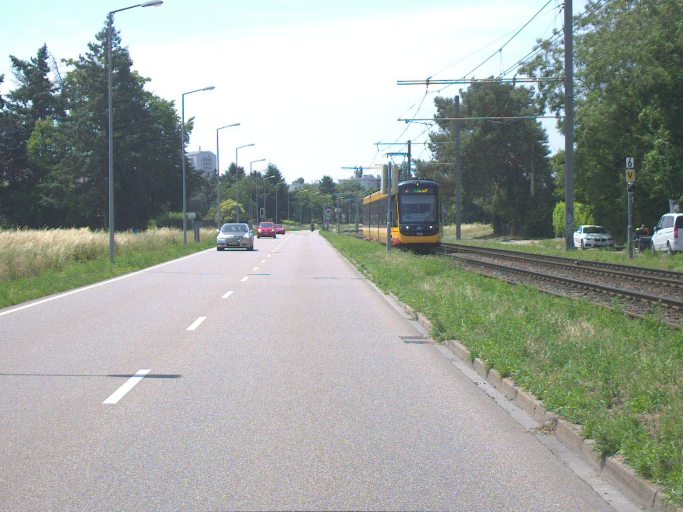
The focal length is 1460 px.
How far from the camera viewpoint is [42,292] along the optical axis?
97.7 feet

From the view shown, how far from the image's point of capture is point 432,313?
2381 cm

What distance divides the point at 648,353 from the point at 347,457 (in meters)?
4.40

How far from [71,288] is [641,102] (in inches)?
2001

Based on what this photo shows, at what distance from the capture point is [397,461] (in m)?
9.60

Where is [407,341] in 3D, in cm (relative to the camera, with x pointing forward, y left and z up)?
(1934, -87, -112)

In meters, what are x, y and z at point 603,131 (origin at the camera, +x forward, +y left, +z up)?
(76.66, -13.71, 6.49)

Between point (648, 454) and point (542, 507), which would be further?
point (648, 454)

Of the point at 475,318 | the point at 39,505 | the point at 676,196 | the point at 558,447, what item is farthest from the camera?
the point at 676,196

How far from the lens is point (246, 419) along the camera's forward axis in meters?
11.6

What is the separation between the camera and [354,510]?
7.86m

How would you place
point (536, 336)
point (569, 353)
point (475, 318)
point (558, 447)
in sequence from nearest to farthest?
point (558, 447) < point (569, 353) < point (536, 336) < point (475, 318)

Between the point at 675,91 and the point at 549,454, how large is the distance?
60873 millimetres

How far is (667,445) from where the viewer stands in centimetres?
884

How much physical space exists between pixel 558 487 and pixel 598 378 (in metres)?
3.83

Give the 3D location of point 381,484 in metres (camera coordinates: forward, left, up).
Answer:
(8.84, -0.24, -1.37)

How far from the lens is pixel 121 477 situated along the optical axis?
8.95 meters

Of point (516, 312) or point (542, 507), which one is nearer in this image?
point (542, 507)

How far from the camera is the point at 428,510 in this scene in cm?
781

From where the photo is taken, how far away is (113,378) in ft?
47.8

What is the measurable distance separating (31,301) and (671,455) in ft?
68.2

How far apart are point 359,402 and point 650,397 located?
2946 millimetres
